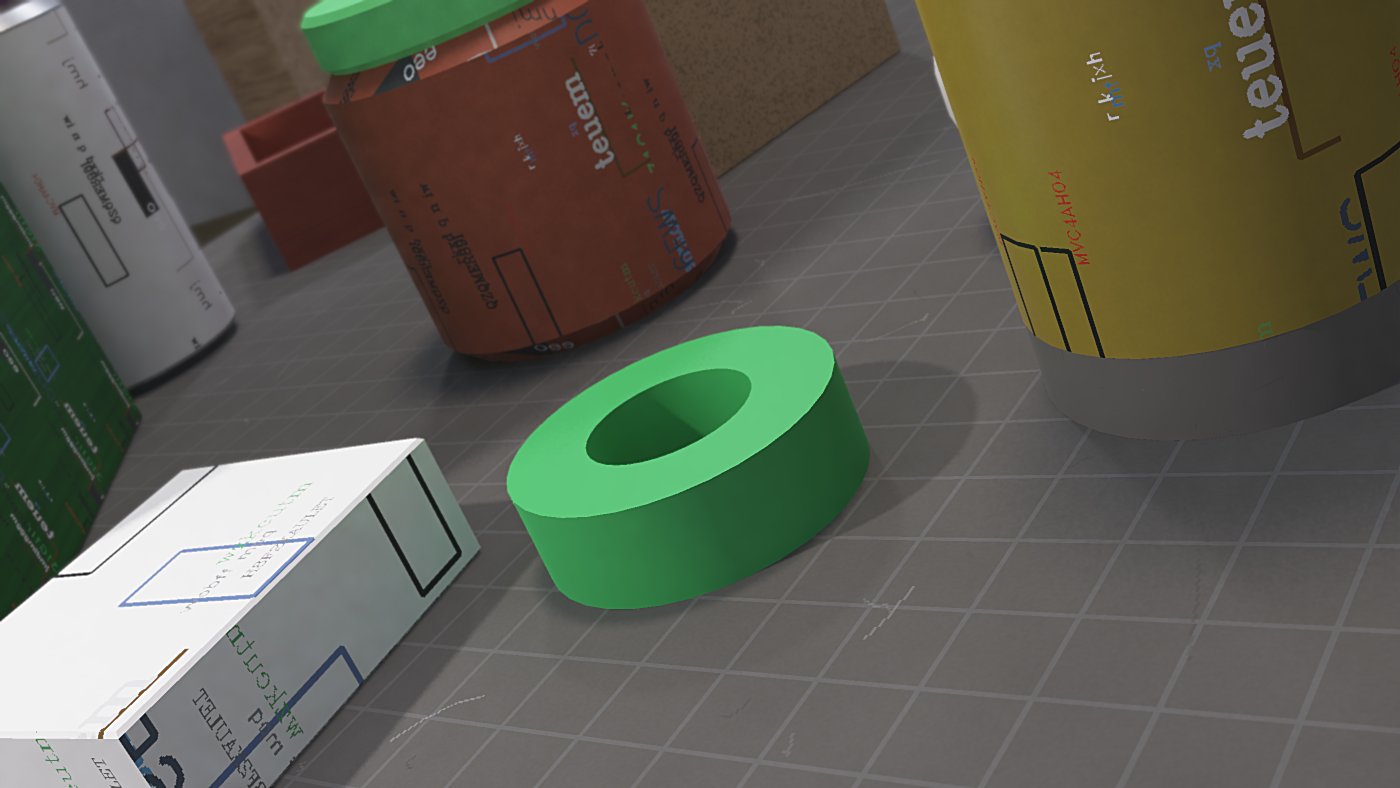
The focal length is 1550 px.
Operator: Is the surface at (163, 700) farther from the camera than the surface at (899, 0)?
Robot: no
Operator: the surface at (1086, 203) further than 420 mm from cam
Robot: no
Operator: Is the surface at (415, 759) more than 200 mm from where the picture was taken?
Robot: yes
